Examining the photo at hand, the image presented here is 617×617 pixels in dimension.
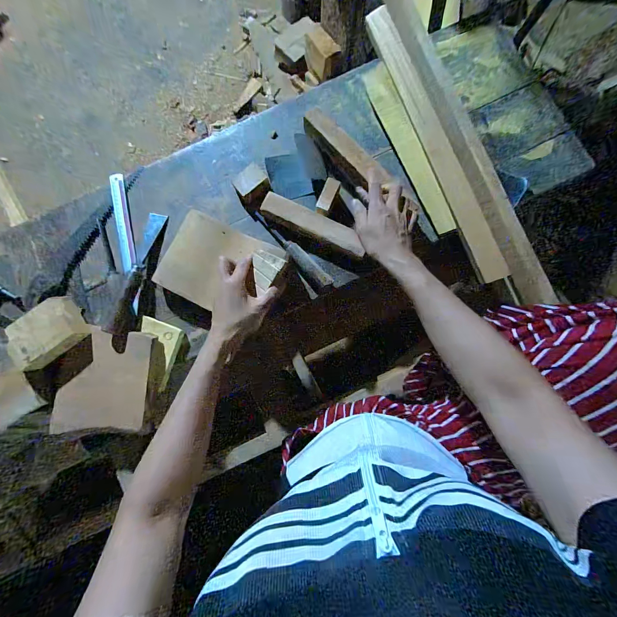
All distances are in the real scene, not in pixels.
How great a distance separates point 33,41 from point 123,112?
58.5cm

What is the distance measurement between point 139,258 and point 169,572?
0.507m

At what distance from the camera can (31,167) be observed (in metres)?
1.469

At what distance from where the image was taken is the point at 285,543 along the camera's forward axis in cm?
20.5

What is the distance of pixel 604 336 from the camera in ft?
1.040

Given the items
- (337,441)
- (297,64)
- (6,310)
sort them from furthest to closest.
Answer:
(297,64) > (6,310) > (337,441)

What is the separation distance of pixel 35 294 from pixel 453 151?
34.37 inches

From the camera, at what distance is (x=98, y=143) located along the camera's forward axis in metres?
1.449

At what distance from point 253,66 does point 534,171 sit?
1.447 metres

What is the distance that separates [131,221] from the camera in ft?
2.011

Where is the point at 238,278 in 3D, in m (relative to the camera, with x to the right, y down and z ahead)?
(-0.103, -0.044, 0.433)

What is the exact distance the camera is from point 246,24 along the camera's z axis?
1445 millimetres

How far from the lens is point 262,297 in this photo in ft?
1.438

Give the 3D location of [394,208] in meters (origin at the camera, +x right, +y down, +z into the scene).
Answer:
(0.129, -0.149, 0.438)

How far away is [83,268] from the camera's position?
0.610m

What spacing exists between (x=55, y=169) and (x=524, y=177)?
197.2 centimetres

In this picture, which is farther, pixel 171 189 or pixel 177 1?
pixel 177 1

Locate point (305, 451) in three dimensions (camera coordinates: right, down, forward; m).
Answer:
(-0.004, 0.207, 0.426)

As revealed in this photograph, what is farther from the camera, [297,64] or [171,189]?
[297,64]

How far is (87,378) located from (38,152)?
1.559 m

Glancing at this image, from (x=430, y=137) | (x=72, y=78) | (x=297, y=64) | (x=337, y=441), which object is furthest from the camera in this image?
(x=72, y=78)

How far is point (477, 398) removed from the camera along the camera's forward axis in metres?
0.311

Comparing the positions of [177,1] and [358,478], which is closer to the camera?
[358,478]
